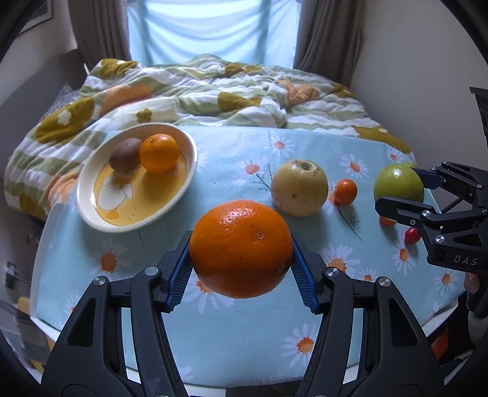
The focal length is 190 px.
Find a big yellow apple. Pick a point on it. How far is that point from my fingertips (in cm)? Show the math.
Where the fingertips would meet: pixel (242, 235), depth ≈ 13.1 cm
Big yellow apple: pixel (299, 188), depth ≈ 19.9 cm
Ahead = object depth - fingertip depth = 19.9 - 13.1 = 6.8 cm
Right of the fingertips ≈ 6.2 cm
Down from the fingertips ≈ -3.3 cm
Straight-line distance = √(ahead² + right² + down²) = √(6.8² + 6.2² + (-3.3)²) = 9.8 cm
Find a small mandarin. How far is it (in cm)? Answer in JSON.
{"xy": [345, 191], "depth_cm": 23.1}
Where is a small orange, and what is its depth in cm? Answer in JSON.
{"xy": [159, 153], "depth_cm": 22.6}
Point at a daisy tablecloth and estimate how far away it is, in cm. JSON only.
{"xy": [232, 333], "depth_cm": 15.0}
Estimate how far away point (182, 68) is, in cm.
85.6
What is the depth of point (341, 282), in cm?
6.6
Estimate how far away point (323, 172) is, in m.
0.211
